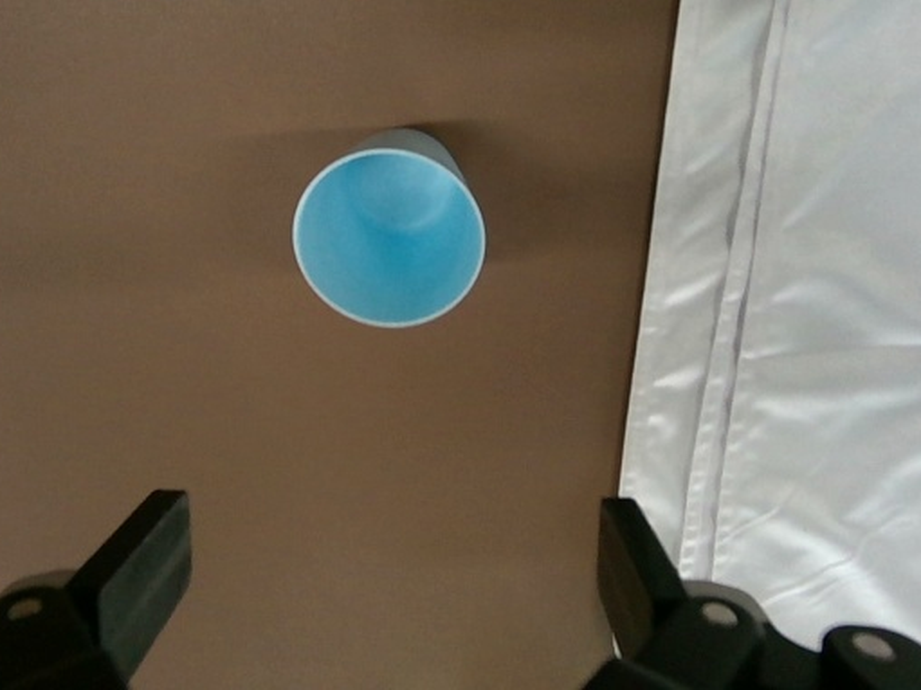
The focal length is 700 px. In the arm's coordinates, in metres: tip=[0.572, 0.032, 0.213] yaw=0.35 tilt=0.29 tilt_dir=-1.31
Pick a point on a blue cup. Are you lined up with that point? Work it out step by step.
Blue cup: at (388, 222)
Spot straight below the gripper: (427, 253)
Error right in the picture ≈ -0.020 m
Error up in the picture ≈ 0.006 m
Picture right, in the arm's axes = (cos(yaw), sin(yaw)) = (cos(0.35), sin(0.35)) = (0.939, 0.343)
Picture up, in the arm's axes = (-sin(yaw), cos(yaw)) = (-0.343, 0.939)
Move = error right × picture right + error up × picture up = -0.020 × (0.939, 0.343) + 0.006 × (-0.343, 0.939) = (-0.021, -0.001) m
New position = tip + move = (0.572, 0.032) + (-0.021, -0.001) = (0.551, 0.031) m
Length of the move = √((-0.021)² + (-0.001)²) = 0.021 m
Lined up (within 0.02 m)? 0.021 ≥ 0.02, so no
